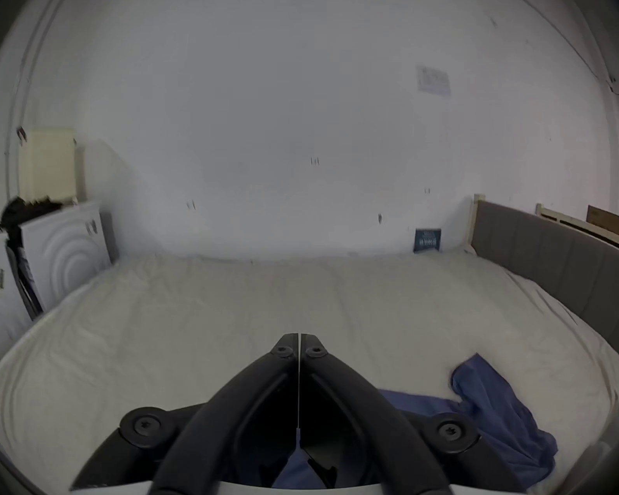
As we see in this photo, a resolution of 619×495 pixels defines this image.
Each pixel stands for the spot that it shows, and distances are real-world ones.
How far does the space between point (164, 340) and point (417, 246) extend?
4.012ft

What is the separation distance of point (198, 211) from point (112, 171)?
2.254 feet

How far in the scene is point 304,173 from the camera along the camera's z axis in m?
1.013

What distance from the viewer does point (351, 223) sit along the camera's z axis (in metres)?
1.102

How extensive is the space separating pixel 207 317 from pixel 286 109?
36.73 inches

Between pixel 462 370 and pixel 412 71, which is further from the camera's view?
pixel 412 71

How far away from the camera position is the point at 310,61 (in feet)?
2.710

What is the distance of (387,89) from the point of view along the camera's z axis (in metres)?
0.885

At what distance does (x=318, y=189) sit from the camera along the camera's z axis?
1040 millimetres

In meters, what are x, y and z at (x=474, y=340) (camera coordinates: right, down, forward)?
(0.446, 0.254, 0.460)

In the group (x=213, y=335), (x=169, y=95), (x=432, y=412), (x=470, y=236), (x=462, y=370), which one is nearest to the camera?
(x=432, y=412)

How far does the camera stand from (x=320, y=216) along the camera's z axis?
1083 millimetres

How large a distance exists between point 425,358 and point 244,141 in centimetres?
109.2

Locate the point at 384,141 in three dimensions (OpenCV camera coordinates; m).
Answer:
(0.373, -0.518, 0.974)

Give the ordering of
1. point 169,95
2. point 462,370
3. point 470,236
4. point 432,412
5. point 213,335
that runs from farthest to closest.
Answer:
point 470,236 → point 169,95 → point 213,335 → point 462,370 → point 432,412

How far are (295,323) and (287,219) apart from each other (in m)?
0.609

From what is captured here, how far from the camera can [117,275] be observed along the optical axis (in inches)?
29.23

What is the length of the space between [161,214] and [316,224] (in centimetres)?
85.7

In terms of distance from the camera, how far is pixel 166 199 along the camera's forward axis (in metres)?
1.016

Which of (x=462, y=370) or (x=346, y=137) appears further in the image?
(x=346, y=137)

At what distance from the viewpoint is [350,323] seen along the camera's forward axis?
1.913 feet

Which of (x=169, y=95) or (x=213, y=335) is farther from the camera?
(x=169, y=95)

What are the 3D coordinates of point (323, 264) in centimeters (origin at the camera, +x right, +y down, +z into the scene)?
(6.4, 7.6, 97.8)
